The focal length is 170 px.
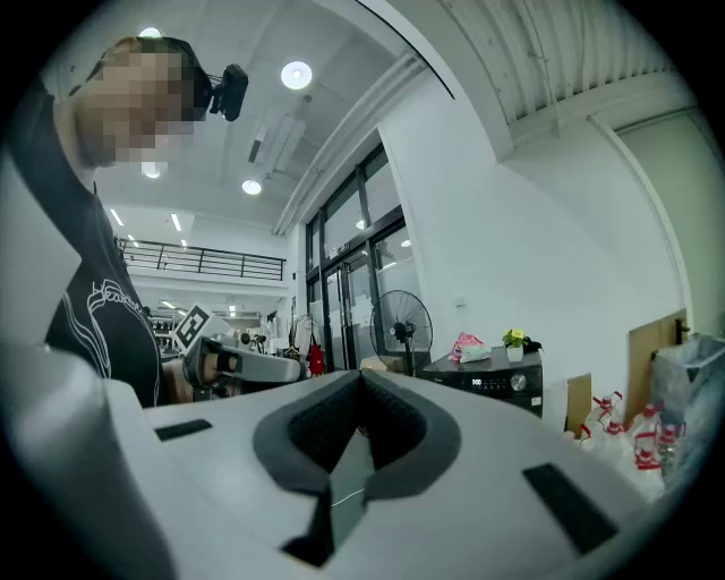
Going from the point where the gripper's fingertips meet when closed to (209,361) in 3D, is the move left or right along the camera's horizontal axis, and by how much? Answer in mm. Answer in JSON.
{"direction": "left", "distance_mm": 178}

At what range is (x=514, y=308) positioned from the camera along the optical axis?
3.556ft

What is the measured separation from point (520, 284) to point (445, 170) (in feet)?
4.659

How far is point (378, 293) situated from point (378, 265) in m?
0.472

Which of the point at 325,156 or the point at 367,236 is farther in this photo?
the point at 325,156

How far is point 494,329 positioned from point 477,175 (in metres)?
1.463

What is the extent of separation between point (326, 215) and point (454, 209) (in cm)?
361.4

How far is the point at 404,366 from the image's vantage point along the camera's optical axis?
1729 millimetres

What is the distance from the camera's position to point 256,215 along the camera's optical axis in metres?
4.740

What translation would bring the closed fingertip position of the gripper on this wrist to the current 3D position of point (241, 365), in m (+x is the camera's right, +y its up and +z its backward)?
(-0.132, -0.038, -0.059)

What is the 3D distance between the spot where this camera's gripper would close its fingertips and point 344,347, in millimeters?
3077

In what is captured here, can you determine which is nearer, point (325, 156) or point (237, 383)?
point (237, 383)

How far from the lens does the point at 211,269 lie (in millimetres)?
3771

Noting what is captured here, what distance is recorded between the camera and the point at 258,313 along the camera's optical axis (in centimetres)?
556.5

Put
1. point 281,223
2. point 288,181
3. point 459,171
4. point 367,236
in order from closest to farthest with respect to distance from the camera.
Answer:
point 459,171
point 367,236
point 288,181
point 281,223

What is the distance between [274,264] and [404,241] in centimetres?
429.5

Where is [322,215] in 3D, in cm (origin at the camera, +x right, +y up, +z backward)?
(-107.0, 195.3, -440.0)

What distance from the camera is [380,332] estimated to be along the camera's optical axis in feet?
8.021

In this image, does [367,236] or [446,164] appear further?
[367,236]

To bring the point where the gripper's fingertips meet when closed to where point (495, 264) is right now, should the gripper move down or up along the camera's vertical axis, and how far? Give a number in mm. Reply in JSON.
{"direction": "up", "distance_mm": 246}

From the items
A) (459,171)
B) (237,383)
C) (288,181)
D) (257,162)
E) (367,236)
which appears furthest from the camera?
(288,181)

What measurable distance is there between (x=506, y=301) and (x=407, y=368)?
44.54 inches

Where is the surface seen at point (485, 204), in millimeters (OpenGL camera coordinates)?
(1138, 763, -1281)

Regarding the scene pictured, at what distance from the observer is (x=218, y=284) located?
12.829 feet

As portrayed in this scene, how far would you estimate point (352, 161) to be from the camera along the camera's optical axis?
10.780ft

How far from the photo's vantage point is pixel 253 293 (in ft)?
14.743

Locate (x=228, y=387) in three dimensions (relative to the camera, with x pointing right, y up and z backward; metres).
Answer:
(-0.173, -0.131, -0.170)
